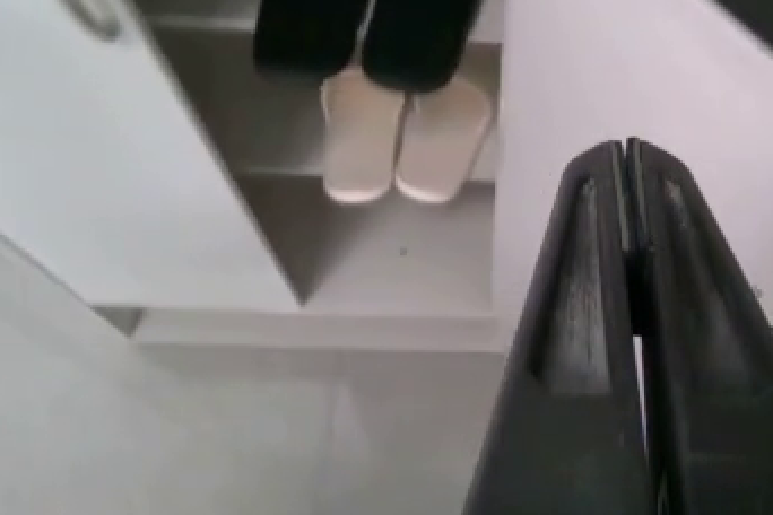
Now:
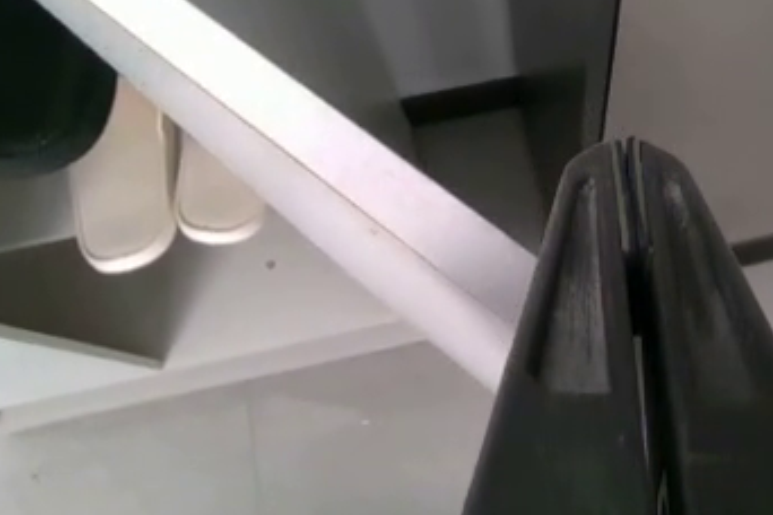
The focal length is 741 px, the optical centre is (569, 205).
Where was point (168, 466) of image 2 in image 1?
[257, 404]
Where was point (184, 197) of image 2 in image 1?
[403, 164]
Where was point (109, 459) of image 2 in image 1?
[211, 385]
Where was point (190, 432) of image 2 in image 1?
[283, 380]
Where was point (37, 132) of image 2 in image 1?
[417, 72]
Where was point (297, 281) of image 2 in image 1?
[421, 268]
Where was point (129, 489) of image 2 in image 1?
[221, 414]
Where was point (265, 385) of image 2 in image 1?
[353, 357]
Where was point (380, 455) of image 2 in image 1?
[433, 439]
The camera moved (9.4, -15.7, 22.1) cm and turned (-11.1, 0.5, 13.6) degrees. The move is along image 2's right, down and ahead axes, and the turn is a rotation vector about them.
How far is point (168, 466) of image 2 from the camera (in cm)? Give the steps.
In image 1: (257, 404)
Lens distortion: small
Without the rotation = (257, 404) rotated by (11.1, -0.5, -13.6) degrees = (299, 323)
Parallax in y = 323 − 466 = -143 px
Pixels from centre = 323 − 205 = 118 px
Depth = (focal length × move down − pixels from centre × move ahead) / parallax = (741 × (-15.7) − 118 × 22.1) / (-143) = (-11633.7 − 2607.8) / (-143) = -14241.5 / (-143) = 99.6 cm
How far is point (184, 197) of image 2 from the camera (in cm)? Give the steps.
In image 1: (403, 164)
Lens distortion: small
Without the rotation = (403, 164) rotated by (11.1, -0.5, -13.6) degrees = (370, 61)
Parallax in x = 370 − 184 = 186 px
Pixels from centre = 370 − 569 = -199 px
Depth = (focal length × move right − pixels from centre × move ahead) / parallax = (741 × 9.4 − (-199) × 22.1) / 186 = (6965.4 − (-4397.9)) / 186 = 11363.3 / 186 = 61.1 cm
